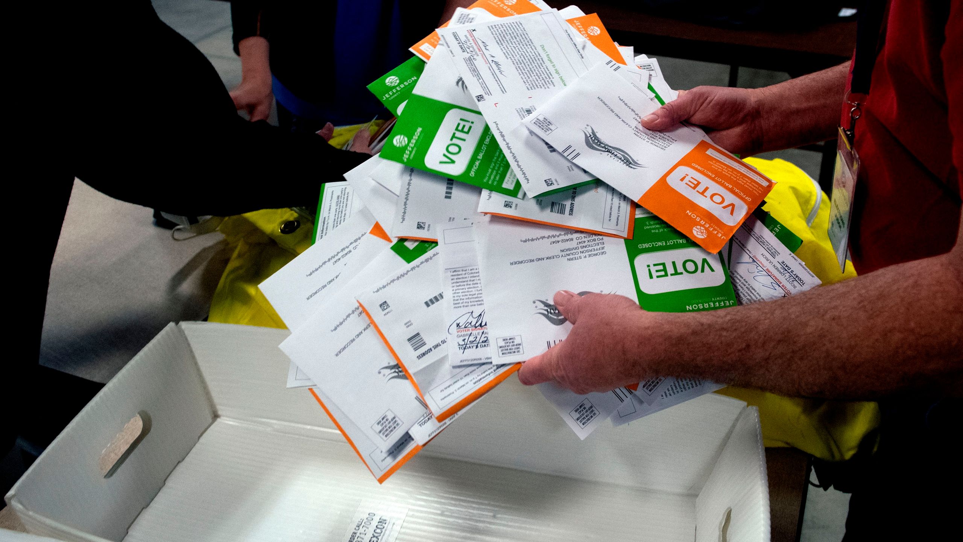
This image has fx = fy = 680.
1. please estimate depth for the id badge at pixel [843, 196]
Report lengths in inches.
26.0 in.
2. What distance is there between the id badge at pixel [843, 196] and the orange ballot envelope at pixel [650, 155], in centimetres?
18.7 cm.
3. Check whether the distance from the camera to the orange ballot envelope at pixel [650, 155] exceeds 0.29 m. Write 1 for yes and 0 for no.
1
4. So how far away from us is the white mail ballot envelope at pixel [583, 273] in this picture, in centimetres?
64.6 cm.
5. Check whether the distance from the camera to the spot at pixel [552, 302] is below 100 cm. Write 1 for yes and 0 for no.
1
